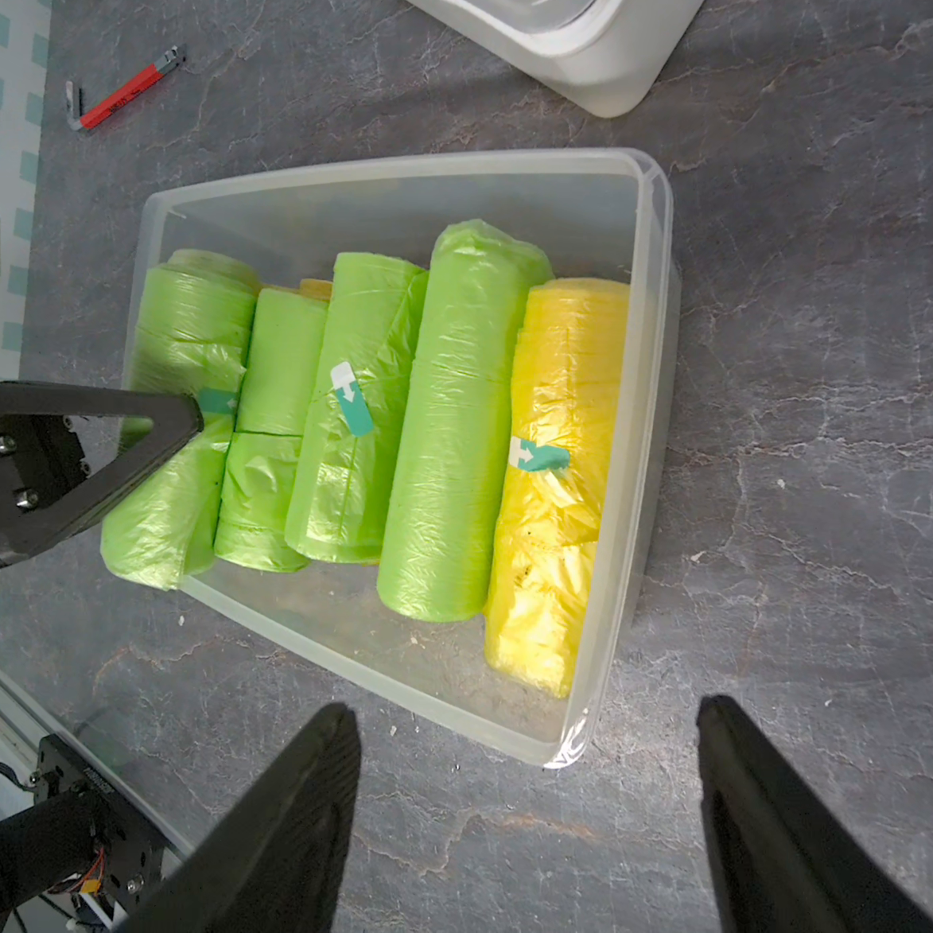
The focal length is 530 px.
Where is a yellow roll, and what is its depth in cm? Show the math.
Pixel: (563, 394)
Edge pixels: (531, 684), (578, 278)
Size in pixels = √((578 - 531)² + (684 - 278)²) = 409 px
Actual size ≈ 13.4 cm
Depth = focal length · actual size / size in pixels = 530 · 13.4 / 409 = 17.4 cm
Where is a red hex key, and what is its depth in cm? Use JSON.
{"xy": [124, 93], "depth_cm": 47.6}
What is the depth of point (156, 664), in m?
0.448
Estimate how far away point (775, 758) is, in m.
0.071
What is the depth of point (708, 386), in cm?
24.7
